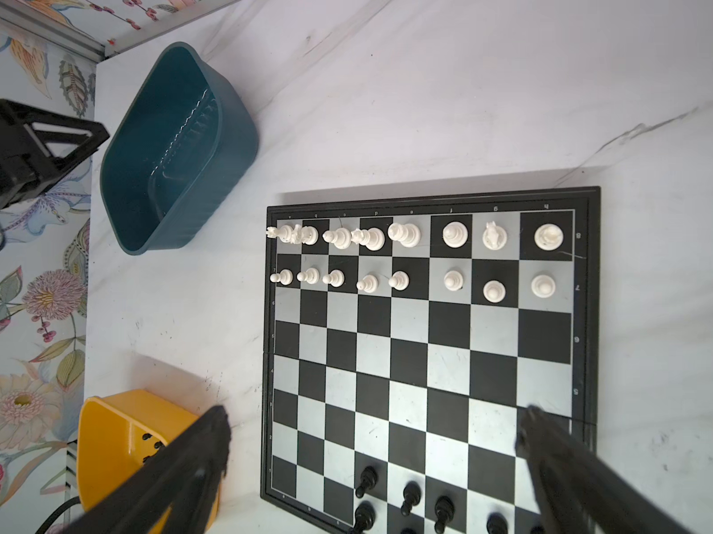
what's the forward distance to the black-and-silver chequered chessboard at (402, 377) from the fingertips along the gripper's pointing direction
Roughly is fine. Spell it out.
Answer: Fourteen centimetres
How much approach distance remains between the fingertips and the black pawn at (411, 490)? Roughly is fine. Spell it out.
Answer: Nine centimetres
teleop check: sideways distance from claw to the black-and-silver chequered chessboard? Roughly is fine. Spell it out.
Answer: Right: three centimetres
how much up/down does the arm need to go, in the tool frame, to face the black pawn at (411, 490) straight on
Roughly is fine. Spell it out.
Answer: Down: twenty-one centimetres
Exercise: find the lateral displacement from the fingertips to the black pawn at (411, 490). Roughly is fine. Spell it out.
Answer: Right: four centimetres
